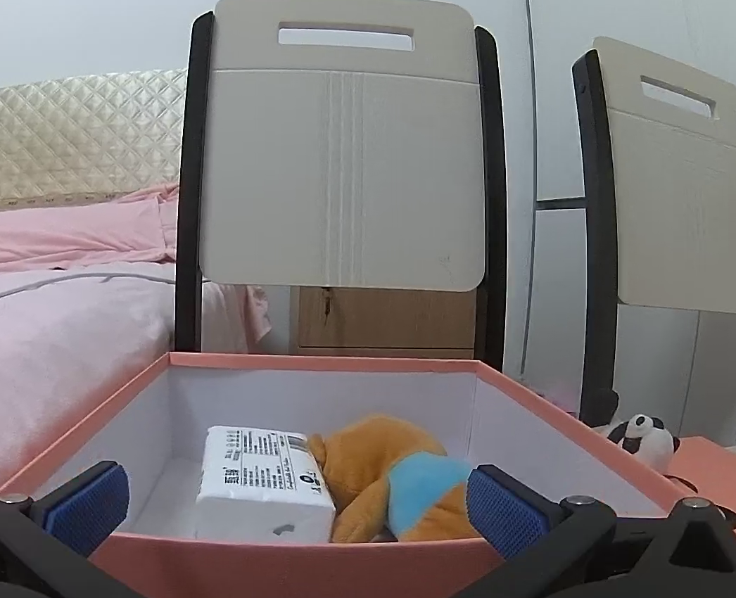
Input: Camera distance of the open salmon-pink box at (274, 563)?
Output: The depth is 151 mm.
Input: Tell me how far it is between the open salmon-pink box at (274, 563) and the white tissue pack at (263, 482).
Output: About 177 mm.
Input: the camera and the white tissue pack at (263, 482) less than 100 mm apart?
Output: no
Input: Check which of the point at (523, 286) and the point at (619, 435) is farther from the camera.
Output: The point at (523, 286) is further.
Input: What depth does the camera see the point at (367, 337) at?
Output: I'd say 994 mm.
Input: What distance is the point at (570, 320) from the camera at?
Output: Roughly 1313 mm.
